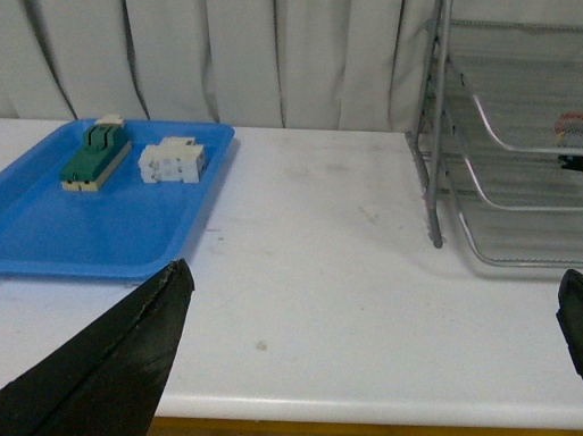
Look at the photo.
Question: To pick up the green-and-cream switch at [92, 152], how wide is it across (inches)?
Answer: 2.3

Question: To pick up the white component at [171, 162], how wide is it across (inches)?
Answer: 3.4

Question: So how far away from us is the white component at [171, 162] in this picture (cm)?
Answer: 59.3

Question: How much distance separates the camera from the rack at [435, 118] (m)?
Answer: 0.517

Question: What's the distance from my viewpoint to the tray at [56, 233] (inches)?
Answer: 20.2

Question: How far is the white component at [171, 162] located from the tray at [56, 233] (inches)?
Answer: 6.1

